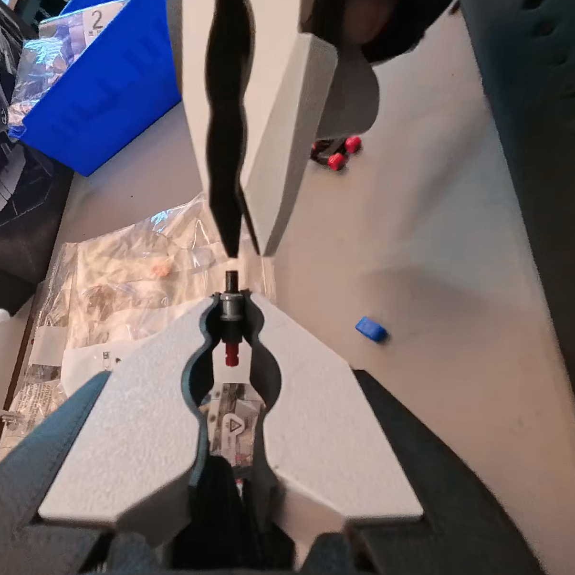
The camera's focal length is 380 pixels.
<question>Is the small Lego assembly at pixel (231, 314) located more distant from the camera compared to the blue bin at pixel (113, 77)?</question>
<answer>No.</answer>
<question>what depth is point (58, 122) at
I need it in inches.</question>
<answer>18 inches.</answer>
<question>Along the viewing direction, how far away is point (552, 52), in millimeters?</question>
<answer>217 millimeters.</answer>
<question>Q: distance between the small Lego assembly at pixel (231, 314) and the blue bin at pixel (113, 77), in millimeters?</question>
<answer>415 millimeters.</answer>
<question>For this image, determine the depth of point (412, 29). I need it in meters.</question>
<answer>0.15 meters.</answer>
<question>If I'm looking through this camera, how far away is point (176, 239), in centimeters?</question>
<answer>30 centimeters.</answer>
